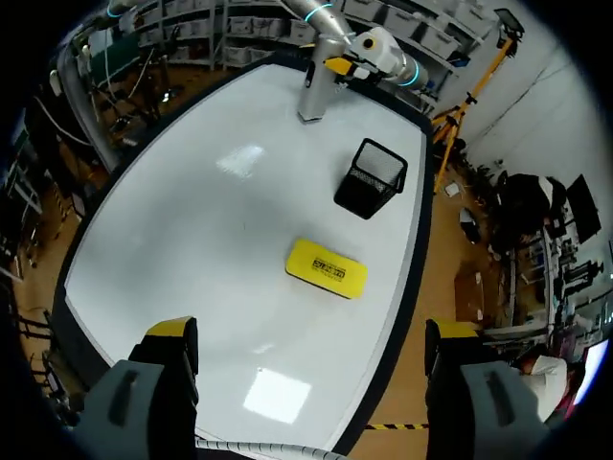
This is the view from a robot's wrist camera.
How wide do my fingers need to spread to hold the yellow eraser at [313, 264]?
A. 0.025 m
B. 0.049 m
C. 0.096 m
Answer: B
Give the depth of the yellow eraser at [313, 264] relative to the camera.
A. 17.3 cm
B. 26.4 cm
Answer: B
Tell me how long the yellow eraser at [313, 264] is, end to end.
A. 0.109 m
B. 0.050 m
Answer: A
